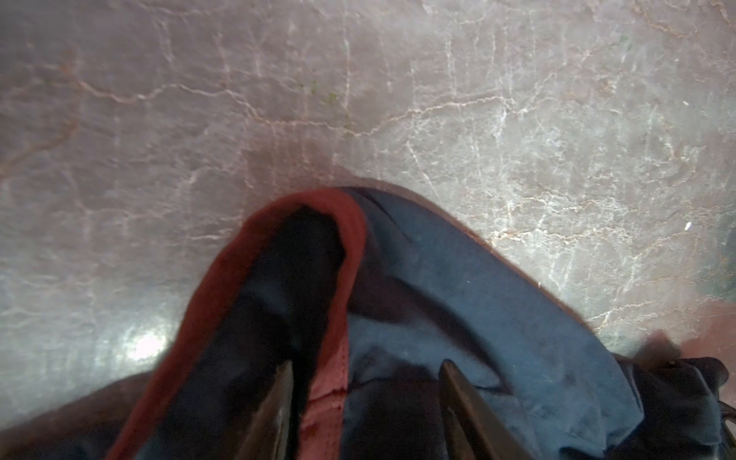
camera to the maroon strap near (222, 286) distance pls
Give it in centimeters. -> 9.3 centimeters.
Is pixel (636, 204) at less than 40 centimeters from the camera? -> Yes.
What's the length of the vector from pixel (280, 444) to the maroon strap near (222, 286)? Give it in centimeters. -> 5.1 centimeters.
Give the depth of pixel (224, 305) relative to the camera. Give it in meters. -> 0.093 meters.
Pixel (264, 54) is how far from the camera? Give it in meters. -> 0.087 meters.
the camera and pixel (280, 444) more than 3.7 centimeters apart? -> Yes.
